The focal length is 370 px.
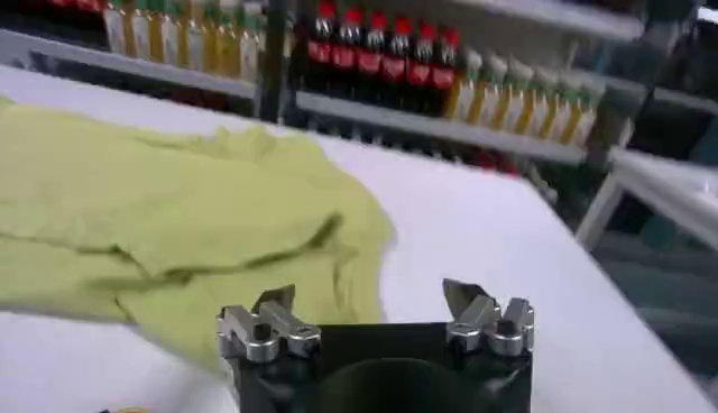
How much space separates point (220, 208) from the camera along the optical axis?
0.356 m

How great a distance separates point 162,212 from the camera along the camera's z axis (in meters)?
0.329

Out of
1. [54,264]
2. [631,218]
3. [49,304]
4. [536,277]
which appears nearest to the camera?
[49,304]

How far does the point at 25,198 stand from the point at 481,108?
1044 mm

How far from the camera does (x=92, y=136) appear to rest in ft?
1.367

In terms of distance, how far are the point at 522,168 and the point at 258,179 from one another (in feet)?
3.811

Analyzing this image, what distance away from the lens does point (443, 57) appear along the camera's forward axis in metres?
1.039

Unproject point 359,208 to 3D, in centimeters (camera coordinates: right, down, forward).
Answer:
(-0.4, -0.6, 40.4)

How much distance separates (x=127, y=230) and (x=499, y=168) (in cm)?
112.9

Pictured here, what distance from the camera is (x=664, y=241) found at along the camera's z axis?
210.3cm

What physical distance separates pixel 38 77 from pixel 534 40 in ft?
4.539

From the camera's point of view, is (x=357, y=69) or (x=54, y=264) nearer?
(x=54, y=264)

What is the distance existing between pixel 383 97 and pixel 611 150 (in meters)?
0.640

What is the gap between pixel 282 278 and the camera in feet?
0.955

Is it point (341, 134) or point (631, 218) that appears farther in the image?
point (631, 218)

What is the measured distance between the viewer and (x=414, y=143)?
1.329 meters

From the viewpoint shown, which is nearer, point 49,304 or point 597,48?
point 49,304

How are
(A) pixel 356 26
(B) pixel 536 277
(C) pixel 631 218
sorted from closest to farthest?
(B) pixel 536 277 → (A) pixel 356 26 → (C) pixel 631 218

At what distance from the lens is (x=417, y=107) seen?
1.109m

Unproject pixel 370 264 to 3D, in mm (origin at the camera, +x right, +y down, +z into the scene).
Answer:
(6, 45, 331)

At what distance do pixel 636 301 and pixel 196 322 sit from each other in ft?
6.542

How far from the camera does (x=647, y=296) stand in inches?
68.29

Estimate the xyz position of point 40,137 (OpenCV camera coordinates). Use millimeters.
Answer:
(-346, -82, 395)
